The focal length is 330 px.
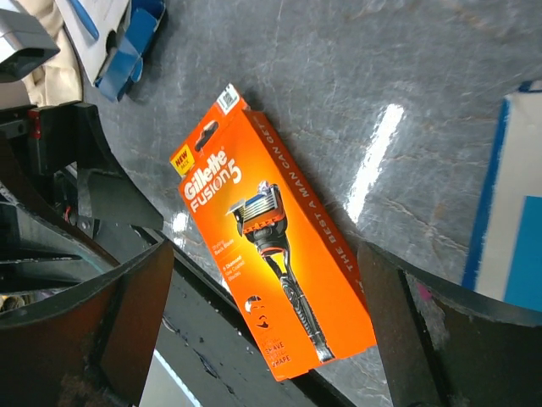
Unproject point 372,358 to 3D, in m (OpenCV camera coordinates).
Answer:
(0.068, 0.102, 0.219)

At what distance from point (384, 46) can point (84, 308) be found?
196mm

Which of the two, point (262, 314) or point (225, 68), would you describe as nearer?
point (262, 314)

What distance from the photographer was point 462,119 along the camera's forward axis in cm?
17.0

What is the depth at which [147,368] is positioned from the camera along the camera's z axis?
119mm

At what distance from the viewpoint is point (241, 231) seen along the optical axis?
0.821ft

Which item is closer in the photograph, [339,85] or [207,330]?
[339,85]

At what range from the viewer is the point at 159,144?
34.1cm

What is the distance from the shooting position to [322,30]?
213mm

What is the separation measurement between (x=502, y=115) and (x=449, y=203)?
5.7 cm

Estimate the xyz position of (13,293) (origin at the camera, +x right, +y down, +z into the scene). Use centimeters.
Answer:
(-15.7, 5.5, 20.2)

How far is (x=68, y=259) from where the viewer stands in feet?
0.68

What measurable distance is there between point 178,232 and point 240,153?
139mm

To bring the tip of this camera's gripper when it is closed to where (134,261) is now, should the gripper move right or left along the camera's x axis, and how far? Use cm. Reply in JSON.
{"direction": "left", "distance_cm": 4.6}

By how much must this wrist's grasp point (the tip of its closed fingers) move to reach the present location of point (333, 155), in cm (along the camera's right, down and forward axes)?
(4.4, -5.3, 7.0)

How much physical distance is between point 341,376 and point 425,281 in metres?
0.17

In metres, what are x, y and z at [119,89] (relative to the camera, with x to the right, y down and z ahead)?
(-0.154, -0.118, 0.338)

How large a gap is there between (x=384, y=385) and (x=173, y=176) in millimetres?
255

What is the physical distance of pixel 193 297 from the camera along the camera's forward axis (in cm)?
33.6

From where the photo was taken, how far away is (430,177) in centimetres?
18.4

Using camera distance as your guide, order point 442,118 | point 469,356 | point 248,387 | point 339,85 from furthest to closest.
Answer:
point 248,387 > point 339,85 > point 442,118 > point 469,356

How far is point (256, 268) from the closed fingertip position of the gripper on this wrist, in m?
0.10

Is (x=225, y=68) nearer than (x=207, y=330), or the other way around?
(x=225, y=68)

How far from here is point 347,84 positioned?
20.7 centimetres

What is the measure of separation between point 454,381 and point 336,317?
0.442ft

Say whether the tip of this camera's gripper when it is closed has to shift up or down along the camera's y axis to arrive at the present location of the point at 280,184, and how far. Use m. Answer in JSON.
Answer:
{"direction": "up", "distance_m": 0.034}

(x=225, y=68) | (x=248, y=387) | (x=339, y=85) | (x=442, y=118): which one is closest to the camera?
(x=442, y=118)
